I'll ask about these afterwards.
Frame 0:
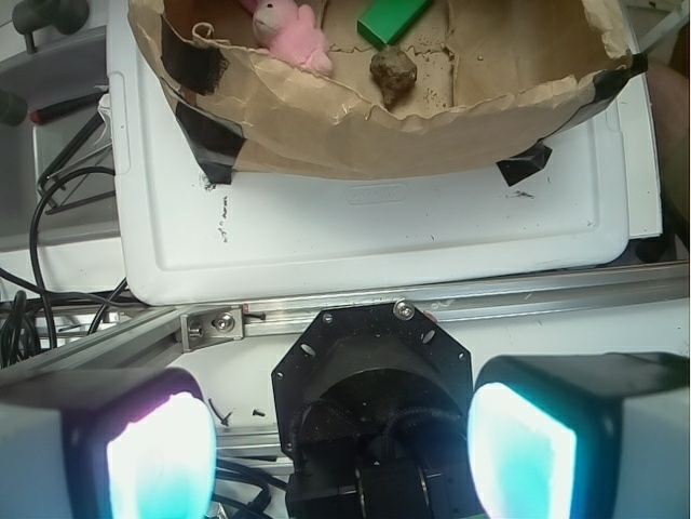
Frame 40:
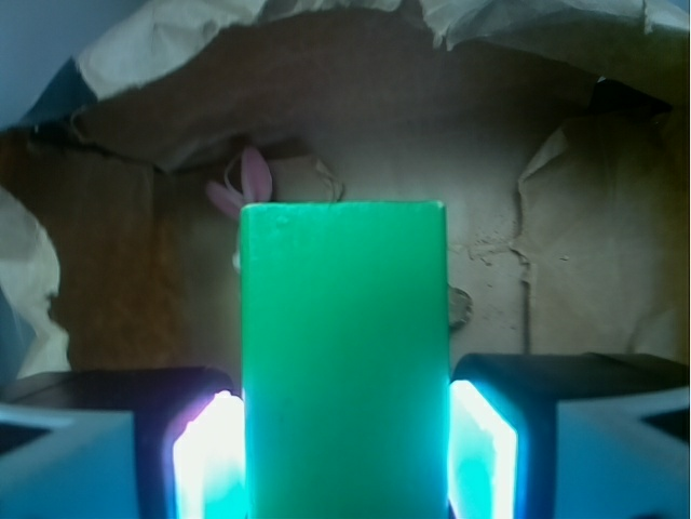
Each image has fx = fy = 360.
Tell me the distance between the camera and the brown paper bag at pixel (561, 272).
181 mm
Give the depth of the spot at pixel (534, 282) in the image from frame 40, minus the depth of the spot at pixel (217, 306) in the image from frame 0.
-105 mm
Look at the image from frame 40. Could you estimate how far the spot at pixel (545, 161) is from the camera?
178 mm
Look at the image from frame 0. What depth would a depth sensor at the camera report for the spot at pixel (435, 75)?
275 mm
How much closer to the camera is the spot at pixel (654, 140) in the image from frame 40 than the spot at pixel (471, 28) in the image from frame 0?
102 mm
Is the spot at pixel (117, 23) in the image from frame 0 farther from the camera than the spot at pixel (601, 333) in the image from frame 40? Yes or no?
Yes
